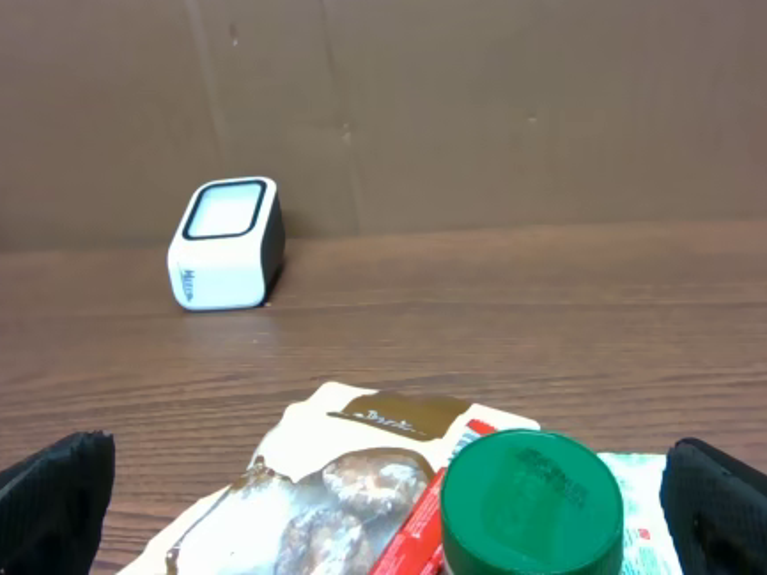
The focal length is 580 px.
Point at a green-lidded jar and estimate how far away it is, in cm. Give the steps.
Location: (530, 489)
Edge pixels: (441, 502), (620, 502)
Size in pixels = 620 - 441 = 179 px
Physical size ≈ 6.2 cm
Distance from the camera = focal length × physical size / size in pixels = 580 × 6.2 / 179 = 20.1 cm
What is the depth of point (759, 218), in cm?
56.9
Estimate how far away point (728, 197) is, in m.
0.570
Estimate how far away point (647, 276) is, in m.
0.493
